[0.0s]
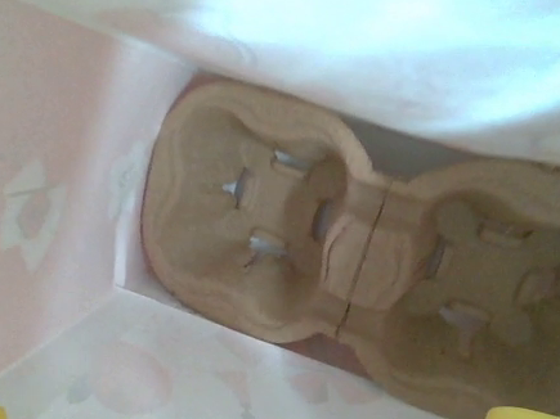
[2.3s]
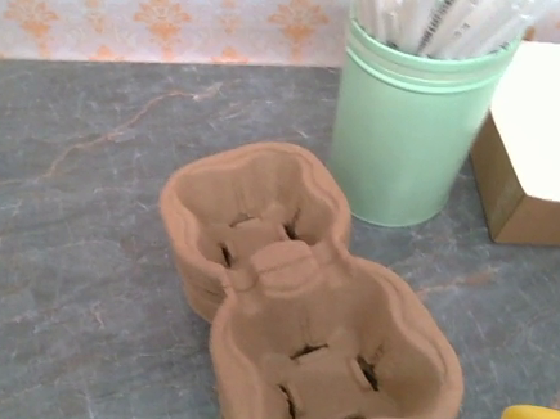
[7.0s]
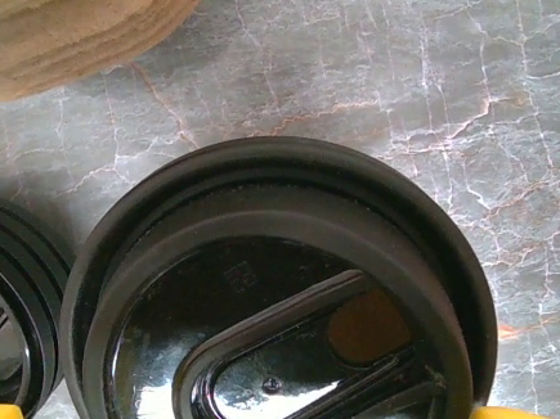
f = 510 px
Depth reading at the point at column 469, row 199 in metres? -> Approximately 0.208 m
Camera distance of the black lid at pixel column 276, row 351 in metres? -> Approximately 0.093 m
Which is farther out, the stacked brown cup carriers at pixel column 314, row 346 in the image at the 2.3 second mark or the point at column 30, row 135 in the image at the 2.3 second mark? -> The point at column 30, row 135 in the image at the 2.3 second mark
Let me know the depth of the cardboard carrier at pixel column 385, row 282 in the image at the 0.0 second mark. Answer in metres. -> Approximately 0.210 m
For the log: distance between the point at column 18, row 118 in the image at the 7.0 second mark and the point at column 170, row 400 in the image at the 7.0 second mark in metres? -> Approximately 0.153 m
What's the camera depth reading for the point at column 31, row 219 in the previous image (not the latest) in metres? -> Approximately 0.412 m
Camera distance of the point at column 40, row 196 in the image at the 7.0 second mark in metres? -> Approximately 0.205 m
